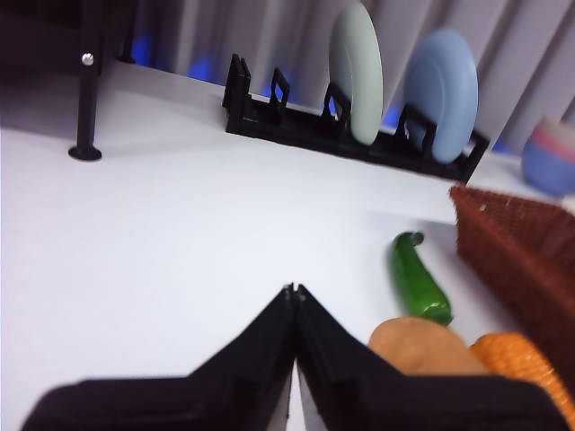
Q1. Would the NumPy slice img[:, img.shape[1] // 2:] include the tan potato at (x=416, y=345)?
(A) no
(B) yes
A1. (B)

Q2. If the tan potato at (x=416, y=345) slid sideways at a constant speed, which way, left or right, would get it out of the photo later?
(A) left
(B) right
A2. (A)

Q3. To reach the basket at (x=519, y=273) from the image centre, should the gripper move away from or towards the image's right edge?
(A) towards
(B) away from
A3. (A)

